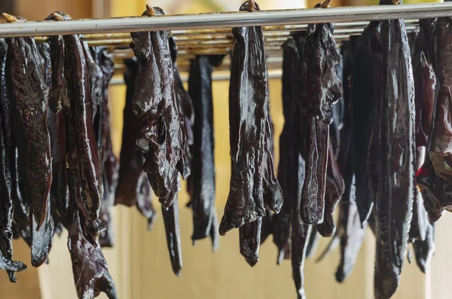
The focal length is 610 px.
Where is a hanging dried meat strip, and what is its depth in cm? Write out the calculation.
Pixel: (286, 151)
Endpoints: (279, 262), (291, 38)
Size in the image = √((291 - 279)² + (262 - 38)²) = 224 px
True size ≈ 33.5 cm
Depth = focal length × true size / size in the image = 610 × 33.5 / 224 = 91.2 cm
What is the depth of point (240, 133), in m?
0.775
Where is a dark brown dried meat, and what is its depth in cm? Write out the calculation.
Pixel: (29, 119)
Endpoints: (19, 16), (41, 224)
Size in the image = √((41 - 19)² + (224 - 16)²) = 209 px
True size ≈ 26.8 cm
Depth = focal length × true size / size in the image = 610 × 26.8 / 209 = 78.2 cm
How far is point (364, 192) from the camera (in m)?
0.871
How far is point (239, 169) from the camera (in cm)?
77.9
